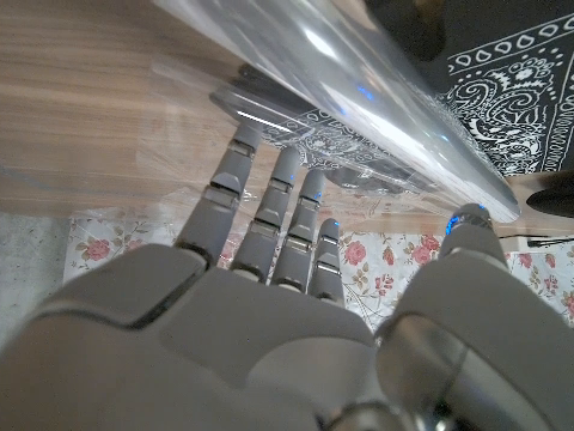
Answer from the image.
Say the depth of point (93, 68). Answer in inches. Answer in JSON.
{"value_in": 7}

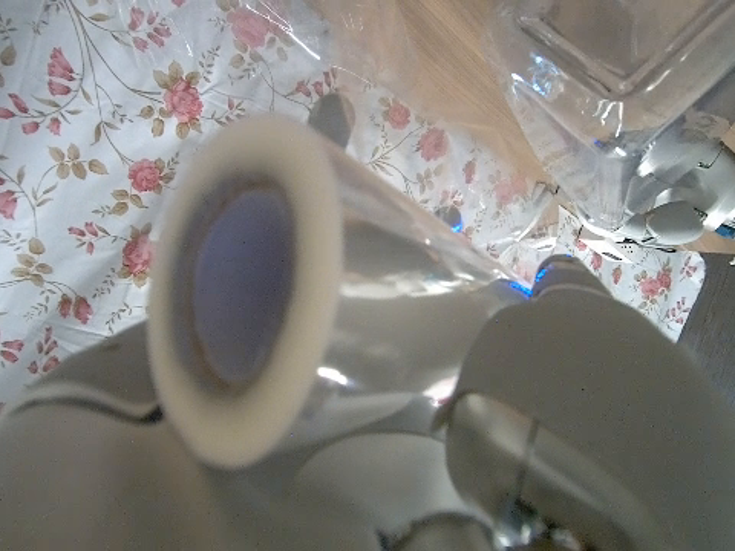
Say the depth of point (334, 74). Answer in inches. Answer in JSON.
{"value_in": 25}

